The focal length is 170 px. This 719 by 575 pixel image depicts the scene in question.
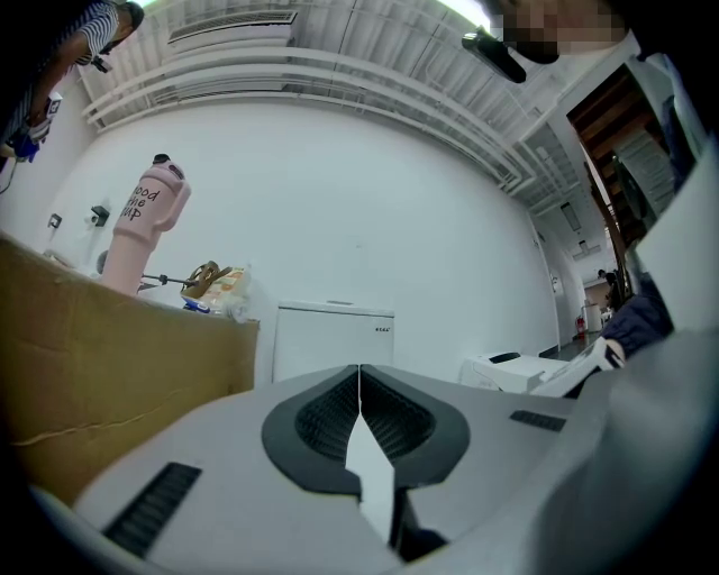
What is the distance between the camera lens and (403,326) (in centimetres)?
77.0

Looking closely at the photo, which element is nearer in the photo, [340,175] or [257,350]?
[257,350]

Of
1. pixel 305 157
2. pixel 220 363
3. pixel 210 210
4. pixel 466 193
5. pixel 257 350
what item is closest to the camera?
pixel 220 363

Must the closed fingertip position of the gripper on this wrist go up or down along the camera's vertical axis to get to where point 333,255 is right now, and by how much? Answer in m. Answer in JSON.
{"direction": "up", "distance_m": 0.188}

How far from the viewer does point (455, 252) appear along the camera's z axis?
102.9 cm

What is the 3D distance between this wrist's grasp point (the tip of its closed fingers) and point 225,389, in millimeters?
421

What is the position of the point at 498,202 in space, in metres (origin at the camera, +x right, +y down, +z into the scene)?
(1.667, -0.986, 1.569)

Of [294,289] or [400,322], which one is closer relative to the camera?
[294,289]

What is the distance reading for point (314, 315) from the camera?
1.512 feet

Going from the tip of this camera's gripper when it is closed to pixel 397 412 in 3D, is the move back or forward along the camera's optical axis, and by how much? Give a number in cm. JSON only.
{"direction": "back", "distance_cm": 3.9}

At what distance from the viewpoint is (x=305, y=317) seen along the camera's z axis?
1.482 ft

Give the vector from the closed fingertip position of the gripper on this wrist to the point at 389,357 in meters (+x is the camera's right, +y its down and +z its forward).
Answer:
(0.086, 0.171, 0.383)

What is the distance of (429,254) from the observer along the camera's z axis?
0.943 metres

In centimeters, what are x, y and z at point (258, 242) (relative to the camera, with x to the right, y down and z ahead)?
(-43.8, -18.9, 67.1)

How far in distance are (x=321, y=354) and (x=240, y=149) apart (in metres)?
1.260

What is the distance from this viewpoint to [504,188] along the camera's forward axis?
1.777 meters

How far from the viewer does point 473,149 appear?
1.572 m

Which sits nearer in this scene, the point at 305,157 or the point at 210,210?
the point at 210,210

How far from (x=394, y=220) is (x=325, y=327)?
0.744 m

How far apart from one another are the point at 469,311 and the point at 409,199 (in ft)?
2.672

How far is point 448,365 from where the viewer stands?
31.01 inches

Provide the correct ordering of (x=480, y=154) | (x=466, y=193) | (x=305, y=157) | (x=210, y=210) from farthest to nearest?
(x=480, y=154) → (x=466, y=193) → (x=305, y=157) → (x=210, y=210)

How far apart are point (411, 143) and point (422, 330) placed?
5.548 ft

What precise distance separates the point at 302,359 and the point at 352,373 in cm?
38.5

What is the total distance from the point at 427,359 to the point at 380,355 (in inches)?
16.39

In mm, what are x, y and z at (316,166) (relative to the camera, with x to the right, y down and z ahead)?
(-253, -707, 876)

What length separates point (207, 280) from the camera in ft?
1.314
